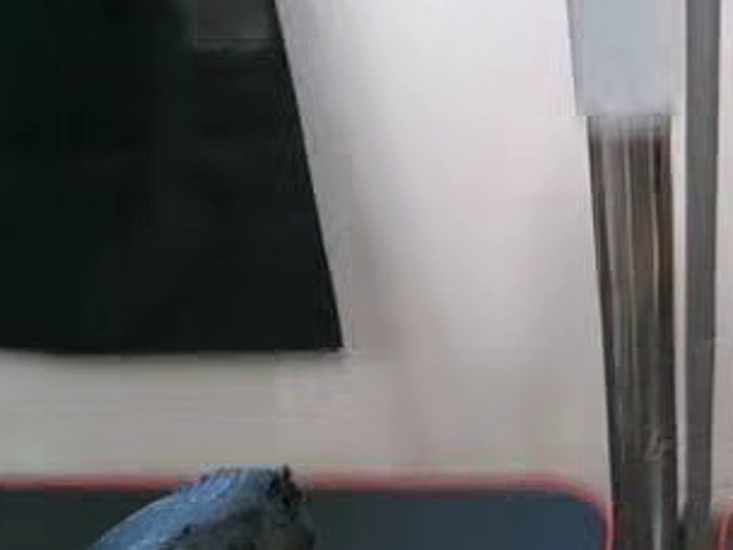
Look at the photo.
Point column 20, row 334 — depth?
=> 90.3cm
Which one is more distant from the lens: point column 461, row 283 or point column 237, row 399?
=> Point column 237, row 399
Can you tell how far point column 184, row 341 is from the camera?
=> 87.8cm
What's the camera depth reading for point column 406, row 331?
=> 90.3cm
